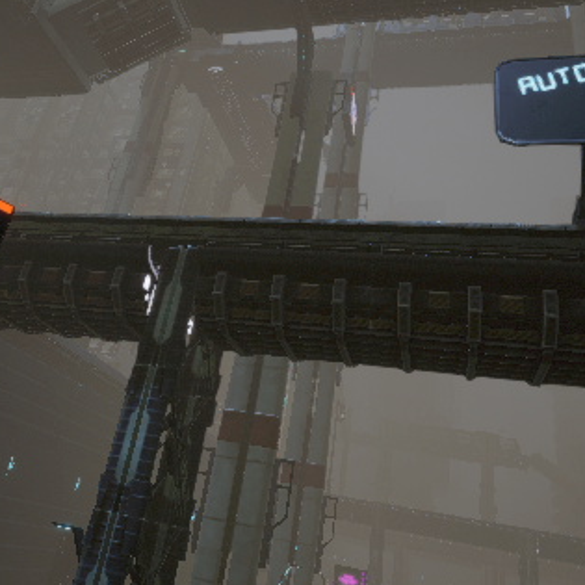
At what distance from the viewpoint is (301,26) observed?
90.0 feet

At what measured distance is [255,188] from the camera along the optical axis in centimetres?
6653

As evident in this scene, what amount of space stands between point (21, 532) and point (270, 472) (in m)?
14.8

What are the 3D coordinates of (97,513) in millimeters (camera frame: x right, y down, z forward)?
(-4001, 4381, 12425)

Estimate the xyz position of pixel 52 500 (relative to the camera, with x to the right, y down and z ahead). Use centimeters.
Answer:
(-1249, 1052, 3142)

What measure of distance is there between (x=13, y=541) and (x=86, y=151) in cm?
5365

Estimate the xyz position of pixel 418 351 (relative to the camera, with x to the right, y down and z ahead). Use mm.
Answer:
(2607, 1164, 13109)

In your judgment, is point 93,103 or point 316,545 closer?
point 316,545

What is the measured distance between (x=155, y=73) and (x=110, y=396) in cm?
2594

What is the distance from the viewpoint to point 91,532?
12.1m

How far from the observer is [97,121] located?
7313cm

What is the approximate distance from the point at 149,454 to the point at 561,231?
30.3 feet

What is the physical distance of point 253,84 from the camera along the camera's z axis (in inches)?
1986

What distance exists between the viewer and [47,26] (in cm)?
2681

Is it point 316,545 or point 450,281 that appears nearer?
point 450,281

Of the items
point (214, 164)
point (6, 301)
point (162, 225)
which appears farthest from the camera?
point (214, 164)

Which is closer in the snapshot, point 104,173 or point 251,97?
point 251,97

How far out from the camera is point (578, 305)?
38.4 ft

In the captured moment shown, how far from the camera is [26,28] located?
89.4 feet

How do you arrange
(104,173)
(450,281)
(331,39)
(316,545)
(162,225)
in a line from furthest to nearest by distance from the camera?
(104,173) → (331,39) → (316,545) → (162,225) → (450,281)

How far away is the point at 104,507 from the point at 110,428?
24.9 m

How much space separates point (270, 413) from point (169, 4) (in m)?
20.9

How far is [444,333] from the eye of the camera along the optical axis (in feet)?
40.5
